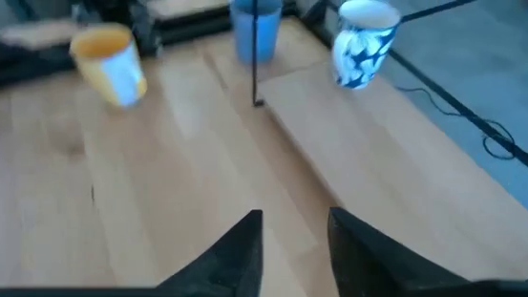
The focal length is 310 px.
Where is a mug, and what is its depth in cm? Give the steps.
Pixel: (103, 47)
Endpoints: (97, 26), (118, 105)
Size in the image = √((118 − 97)² + (105 − 26)²) = 82 px
Real size ≈ 11.6 cm
Distance = focal length × real size ÷ size in the image = 310 × 11.6 ÷ 82 = 43.9 cm
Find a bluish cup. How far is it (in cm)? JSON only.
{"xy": [244, 34], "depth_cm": 53.8}
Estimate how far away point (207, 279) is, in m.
0.060
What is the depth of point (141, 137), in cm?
47.9
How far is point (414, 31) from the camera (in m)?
2.137
